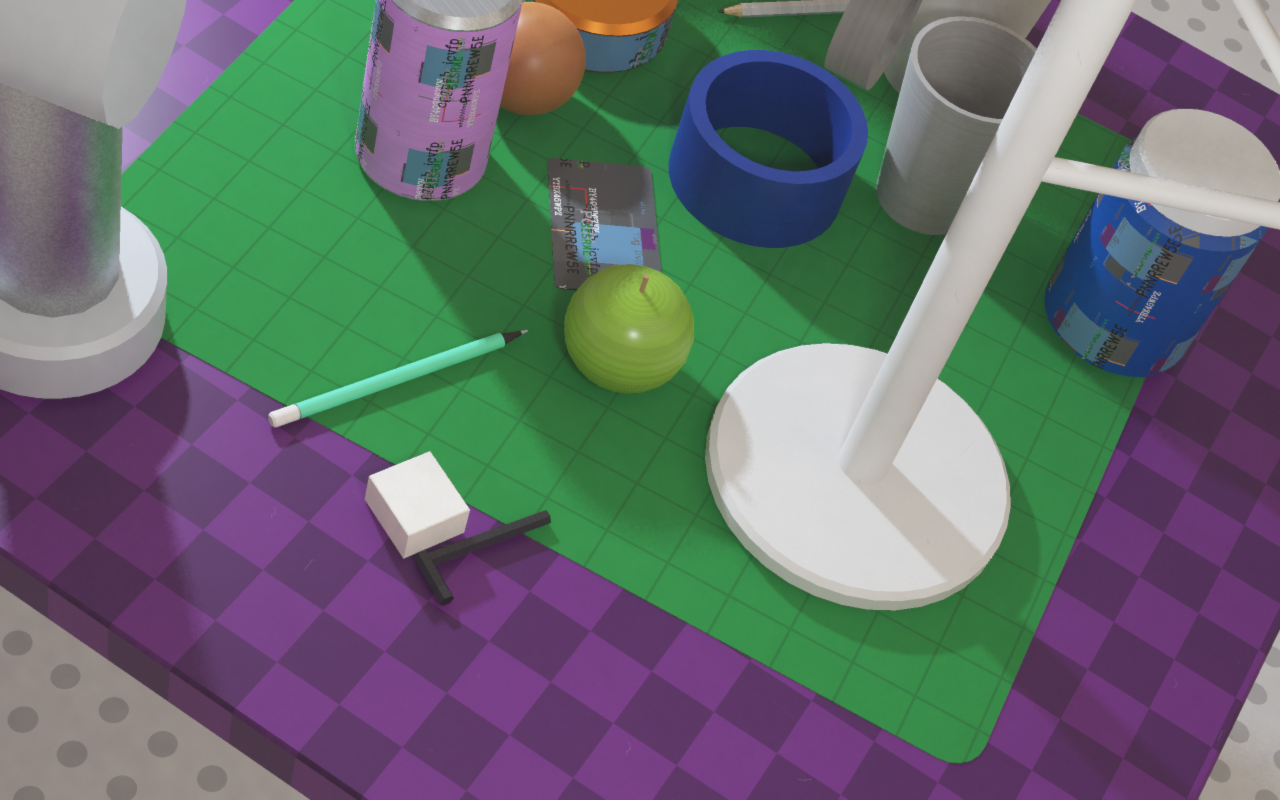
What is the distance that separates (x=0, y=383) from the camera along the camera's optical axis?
2.954 ft

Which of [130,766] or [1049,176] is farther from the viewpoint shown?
[130,766]

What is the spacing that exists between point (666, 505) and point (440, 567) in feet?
0.362

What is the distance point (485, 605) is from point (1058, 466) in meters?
0.297

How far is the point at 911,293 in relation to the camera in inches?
41.61

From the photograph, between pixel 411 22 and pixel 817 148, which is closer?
pixel 411 22

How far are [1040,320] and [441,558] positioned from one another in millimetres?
352

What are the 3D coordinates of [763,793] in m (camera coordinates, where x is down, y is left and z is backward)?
(0.164, -0.051, -0.868)

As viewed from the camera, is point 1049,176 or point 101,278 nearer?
point 1049,176

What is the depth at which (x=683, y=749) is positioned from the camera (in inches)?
34.35

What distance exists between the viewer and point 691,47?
1133 millimetres

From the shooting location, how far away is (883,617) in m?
0.933

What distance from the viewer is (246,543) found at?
0.888 metres

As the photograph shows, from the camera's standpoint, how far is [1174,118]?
3.251 ft

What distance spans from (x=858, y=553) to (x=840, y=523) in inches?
0.66

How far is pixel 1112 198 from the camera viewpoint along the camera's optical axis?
3.256 feet

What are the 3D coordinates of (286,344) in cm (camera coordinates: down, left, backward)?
(-2.5, 16.2, -95.5)
